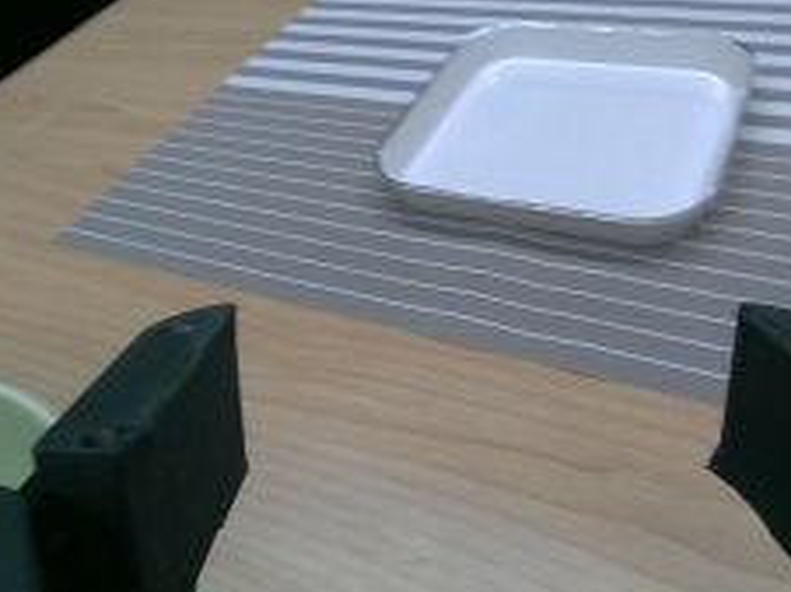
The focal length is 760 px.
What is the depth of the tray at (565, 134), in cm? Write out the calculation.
True size ≈ 15.2 cm
Edge pixels: (398, 125), (730, 141)
Apparent size = √((730 - 398)² + (141 - 125)²) = 332 px
Depth = focal length · true size / apparent size = 760 · 15.2 / 332 = 34.8 cm
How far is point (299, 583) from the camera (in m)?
0.232
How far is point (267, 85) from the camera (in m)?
0.454
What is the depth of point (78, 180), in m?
0.415
